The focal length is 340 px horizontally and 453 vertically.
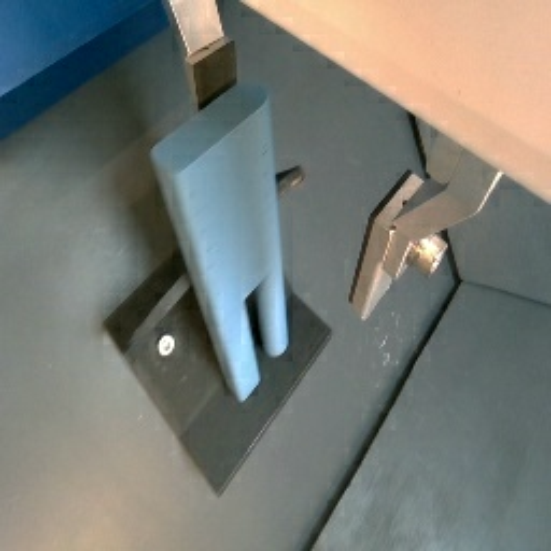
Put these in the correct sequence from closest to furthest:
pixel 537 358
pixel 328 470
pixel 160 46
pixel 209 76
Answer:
pixel 209 76 → pixel 160 46 → pixel 328 470 → pixel 537 358

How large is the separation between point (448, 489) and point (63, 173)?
367mm

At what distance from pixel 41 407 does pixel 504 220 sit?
0.444 m

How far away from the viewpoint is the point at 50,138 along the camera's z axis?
0.619ft

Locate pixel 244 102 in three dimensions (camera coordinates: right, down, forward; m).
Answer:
(-0.010, -0.053, 0.136)

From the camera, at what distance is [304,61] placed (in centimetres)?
28.2

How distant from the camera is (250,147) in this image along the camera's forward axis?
0.139m

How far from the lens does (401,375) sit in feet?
1.195

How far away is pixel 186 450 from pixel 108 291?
0.326 ft

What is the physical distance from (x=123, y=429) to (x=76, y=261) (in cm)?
8.5

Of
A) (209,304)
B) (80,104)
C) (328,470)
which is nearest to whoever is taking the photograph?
(209,304)

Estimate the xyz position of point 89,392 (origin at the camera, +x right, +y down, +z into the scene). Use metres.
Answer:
(-0.110, 0.054, 0.204)

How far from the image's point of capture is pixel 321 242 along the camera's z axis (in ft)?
0.979

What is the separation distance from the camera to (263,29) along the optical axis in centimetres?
26.0

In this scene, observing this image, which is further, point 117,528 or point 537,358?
point 537,358

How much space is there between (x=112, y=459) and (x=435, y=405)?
30.2 centimetres

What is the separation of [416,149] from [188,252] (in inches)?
12.22

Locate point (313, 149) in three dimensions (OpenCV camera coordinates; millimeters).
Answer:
(38, -82, 290)

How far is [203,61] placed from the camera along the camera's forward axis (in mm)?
129

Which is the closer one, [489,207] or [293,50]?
[293,50]

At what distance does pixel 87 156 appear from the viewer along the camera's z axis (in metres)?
0.199

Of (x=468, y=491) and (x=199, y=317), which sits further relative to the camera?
(x=468, y=491)

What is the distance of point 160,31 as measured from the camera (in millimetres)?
218
